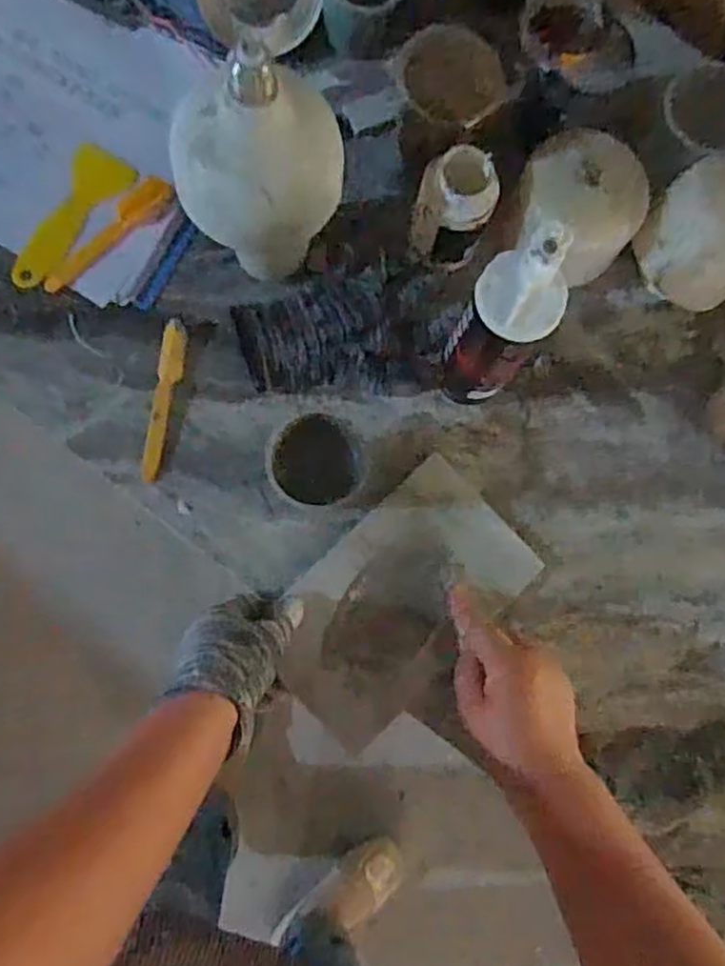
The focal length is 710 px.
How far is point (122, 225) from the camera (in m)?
0.54
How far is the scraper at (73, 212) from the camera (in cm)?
54.1
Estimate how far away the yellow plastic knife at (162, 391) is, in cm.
53.5
